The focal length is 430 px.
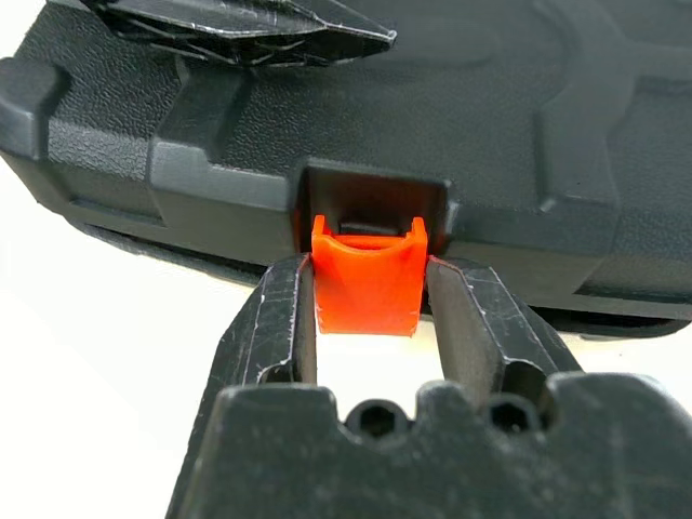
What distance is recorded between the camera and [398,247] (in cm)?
10.6

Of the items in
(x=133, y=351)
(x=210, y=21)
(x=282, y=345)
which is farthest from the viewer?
(x=133, y=351)

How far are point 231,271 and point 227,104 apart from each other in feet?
0.20

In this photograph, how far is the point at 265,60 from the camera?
0.383 feet

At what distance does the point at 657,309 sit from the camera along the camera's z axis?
0.13 metres

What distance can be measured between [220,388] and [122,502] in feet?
0.42

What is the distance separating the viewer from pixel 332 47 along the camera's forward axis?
11.3 cm

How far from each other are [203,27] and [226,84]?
0.059 ft

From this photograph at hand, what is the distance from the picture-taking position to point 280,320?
71 millimetres

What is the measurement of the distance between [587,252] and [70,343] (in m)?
0.19

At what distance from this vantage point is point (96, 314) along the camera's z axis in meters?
0.17

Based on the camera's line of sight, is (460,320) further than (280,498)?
Yes

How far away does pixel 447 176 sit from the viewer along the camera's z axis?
0.11m

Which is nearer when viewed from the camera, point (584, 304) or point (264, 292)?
point (264, 292)

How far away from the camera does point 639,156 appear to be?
0.12 m

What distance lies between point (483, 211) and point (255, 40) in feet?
0.24

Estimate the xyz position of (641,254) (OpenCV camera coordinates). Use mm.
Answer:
(79, -1, 111)

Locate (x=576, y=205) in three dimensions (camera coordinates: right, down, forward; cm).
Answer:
(6.2, -1.4, 11.2)

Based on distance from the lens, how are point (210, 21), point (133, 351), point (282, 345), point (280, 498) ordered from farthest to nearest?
point (133, 351)
point (210, 21)
point (282, 345)
point (280, 498)

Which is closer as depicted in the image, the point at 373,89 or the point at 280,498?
the point at 280,498

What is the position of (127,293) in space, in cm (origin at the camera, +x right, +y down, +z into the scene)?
(-9.2, 1.5, 17.9)

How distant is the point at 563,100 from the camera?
0.424 feet

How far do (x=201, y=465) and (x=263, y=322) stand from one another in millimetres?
26
